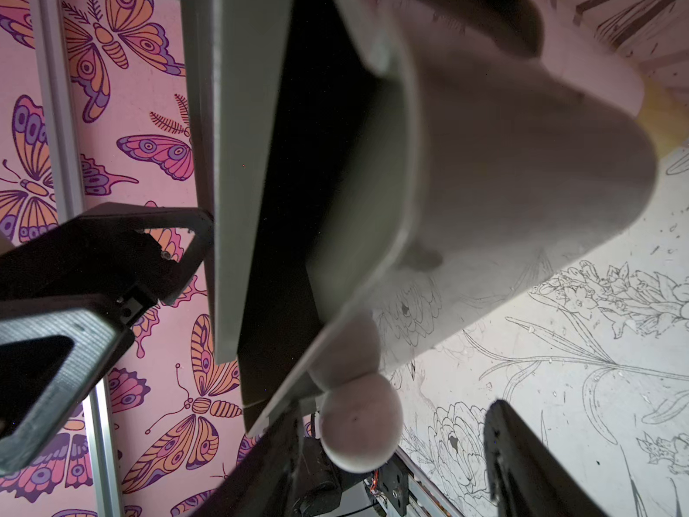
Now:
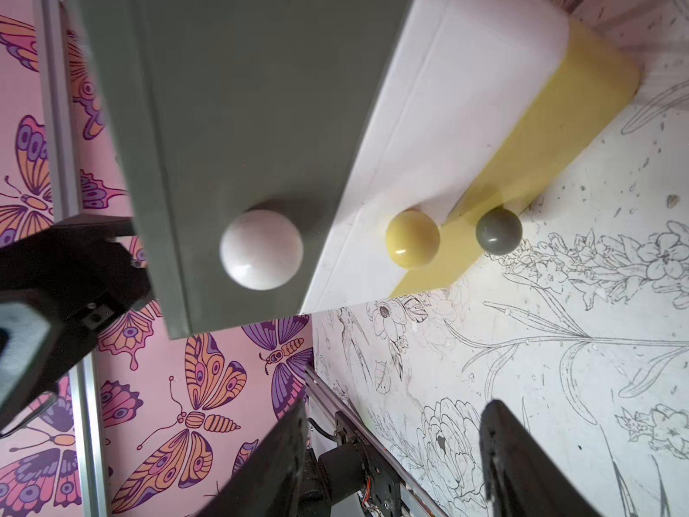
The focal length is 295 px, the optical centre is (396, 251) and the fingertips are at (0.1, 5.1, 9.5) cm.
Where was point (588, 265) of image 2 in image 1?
[619, 296]
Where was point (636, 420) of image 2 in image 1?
[658, 445]
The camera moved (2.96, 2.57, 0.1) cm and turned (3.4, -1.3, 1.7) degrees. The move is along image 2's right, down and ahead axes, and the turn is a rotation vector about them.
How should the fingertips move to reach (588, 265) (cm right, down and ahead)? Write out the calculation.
Same point in image 1: (619, 296)
Lens distortion: small
With the camera's turn undone = (619, 296) rotated by (-3.4, 1.3, -1.7) degrees = (634, 308)
Disparity in x = 634 - 588 = 46 px
Pixels from centre = 634 - 396 = 238 px
Depth = (focal length · move right - pixels from centre · move ahead) / disparity = (295 · 2.96 - 238 · 0.1) / 46 = (873.2 - 23.8) / 46 = 849.4 / 46 = 18.5 cm
Right of the camera = (x - centre x) · depth / focal length = (588 - 396) · 18.5 / 295 = 12.0 cm
Down from the camera = (y - centre y) · depth / focal length = (265 - 251) · 18.5 / 295 = 0.9 cm
From the fingertips = (right, down, depth) - fingertips = (12.0, 0.9, 18.5) - (0.1, 5.1, 9.5) = (11.9, -4.2, 9.0) cm
Between the fingers? no
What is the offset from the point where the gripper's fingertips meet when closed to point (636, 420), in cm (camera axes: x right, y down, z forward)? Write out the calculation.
Same point in image 1: (658, 445)
Lens distortion: small
With the camera's turn undone = (658, 445) rotated by (-3.4, 1.3, -1.7) degrees = (688, 467)
Disparity in x = 688 - 636 = 52 px
Pixels from centre = 688 - 396 = 292 px
Depth = (focal length · move right - pixels from centre · move ahead) / disparity = (295 · 2.96 - 292 · 0.1) / 52 = (873.2 - 29.2) / 52 = 844 / 52 = 16.2 cm
Right of the camera ≈ 13.3 cm
Down from the camera ≈ 8.7 cm
From the fingertips = (right, down, depth) - fingertips = (13.3, 8.7, 16.2) - (0.1, 5.1, 9.5) = (13.2, 3.6, 6.7) cm
Between the fingers? no
